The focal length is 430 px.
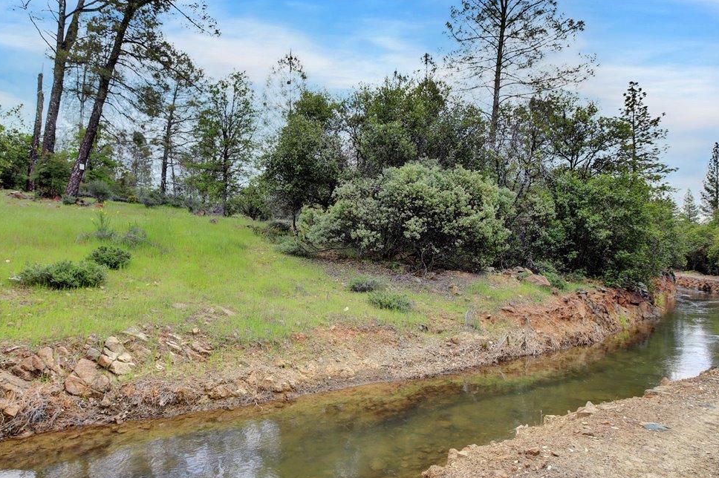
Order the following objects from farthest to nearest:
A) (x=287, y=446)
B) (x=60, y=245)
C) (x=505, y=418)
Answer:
(x=60, y=245), (x=505, y=418), (x=287, y=446)

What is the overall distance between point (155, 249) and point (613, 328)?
656 inches

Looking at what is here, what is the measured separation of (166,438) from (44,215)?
11.9m

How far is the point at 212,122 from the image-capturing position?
2749cm

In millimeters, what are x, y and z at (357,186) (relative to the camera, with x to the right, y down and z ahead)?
(-85, -2004, 16522)

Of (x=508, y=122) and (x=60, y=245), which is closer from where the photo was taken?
(x=60, y=245)

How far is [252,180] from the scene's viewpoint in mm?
24385

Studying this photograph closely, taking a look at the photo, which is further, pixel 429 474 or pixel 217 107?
pixel 217 107

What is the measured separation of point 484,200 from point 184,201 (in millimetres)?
19287

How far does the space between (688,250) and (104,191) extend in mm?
48457

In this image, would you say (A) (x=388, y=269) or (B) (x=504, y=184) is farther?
(B) (x=504, y=184)

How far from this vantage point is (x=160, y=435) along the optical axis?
6.49 meters

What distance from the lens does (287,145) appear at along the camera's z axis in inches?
697

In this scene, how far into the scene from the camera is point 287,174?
1806 centimetres

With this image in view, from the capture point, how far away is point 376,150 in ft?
60.6

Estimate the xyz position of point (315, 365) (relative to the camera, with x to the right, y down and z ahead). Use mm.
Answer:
(-951, 2709, 9133)

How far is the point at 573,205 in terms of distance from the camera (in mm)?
19973

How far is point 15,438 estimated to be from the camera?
19.7ft

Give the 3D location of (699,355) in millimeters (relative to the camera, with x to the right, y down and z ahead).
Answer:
(10211, 3504, 13216)

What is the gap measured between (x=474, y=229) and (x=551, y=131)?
454 inches

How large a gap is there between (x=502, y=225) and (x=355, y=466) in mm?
12536

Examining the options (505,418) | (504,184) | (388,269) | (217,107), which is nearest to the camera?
(505,418)

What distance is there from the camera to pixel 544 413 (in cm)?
829
